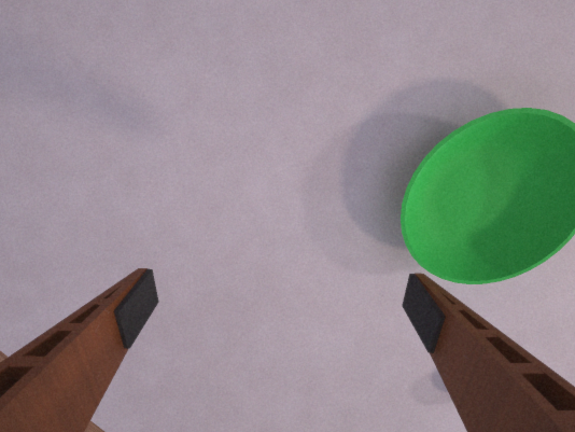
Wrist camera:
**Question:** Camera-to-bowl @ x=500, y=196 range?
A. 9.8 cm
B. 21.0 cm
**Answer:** B. 21.0 cm

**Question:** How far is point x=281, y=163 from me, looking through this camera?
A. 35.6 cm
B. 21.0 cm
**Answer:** B. 21.0 cm

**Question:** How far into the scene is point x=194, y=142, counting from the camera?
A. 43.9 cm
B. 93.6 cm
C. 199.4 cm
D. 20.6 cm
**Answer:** D. 20.6 cm

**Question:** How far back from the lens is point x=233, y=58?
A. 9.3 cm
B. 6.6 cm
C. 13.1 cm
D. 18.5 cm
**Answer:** D. 18.5 cm

